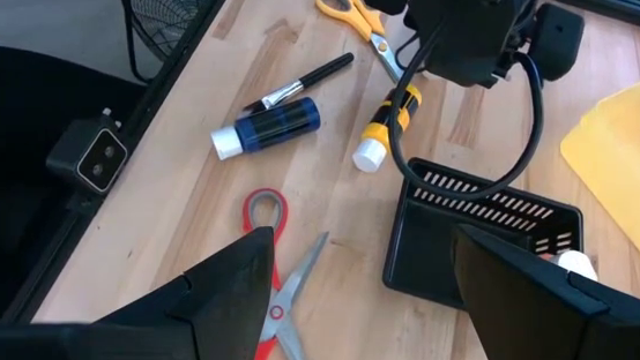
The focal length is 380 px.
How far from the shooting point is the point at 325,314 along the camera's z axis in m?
0.304

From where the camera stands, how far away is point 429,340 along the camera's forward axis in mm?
302

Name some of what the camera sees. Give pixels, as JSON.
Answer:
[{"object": "red scissors", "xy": [276, 289]}]

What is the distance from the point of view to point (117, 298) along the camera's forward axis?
0.296m

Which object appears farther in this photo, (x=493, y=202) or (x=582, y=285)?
(x=493, y=202)

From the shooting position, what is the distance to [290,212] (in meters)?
0.338

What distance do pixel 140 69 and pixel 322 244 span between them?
1314 mm

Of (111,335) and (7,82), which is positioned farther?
(7,82)

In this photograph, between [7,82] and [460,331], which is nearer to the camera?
[460,331]

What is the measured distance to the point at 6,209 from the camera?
551 mm

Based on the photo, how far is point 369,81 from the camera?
41.1 cm

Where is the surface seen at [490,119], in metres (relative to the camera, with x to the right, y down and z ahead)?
(0.187, -0.066, 0.404)

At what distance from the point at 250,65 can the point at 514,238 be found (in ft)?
1.043

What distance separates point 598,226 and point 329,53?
33.3cm

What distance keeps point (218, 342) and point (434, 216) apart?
1.002 feet

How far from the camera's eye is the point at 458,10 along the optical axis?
0.212 meters

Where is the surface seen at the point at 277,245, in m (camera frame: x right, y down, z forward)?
(-0.036, 0.056, 0.325)

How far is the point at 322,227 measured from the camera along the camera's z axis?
0.335 meters
